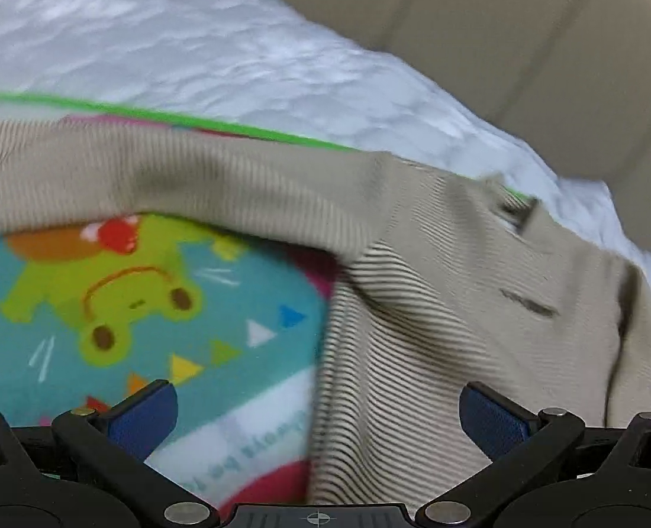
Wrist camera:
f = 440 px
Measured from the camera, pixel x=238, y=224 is 236 millimeters away.
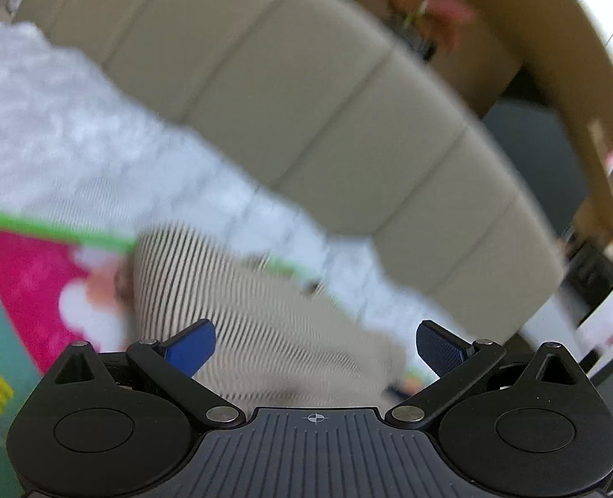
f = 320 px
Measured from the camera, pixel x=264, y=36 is 376 millimeters away.
